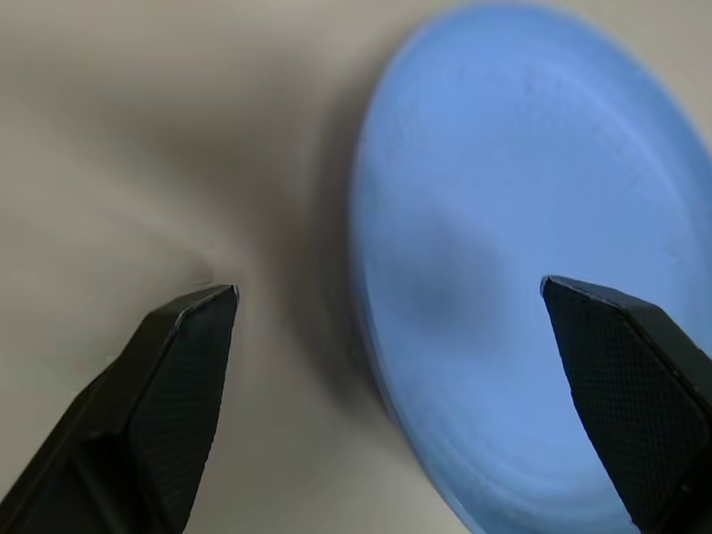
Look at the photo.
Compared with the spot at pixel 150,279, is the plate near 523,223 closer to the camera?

nope

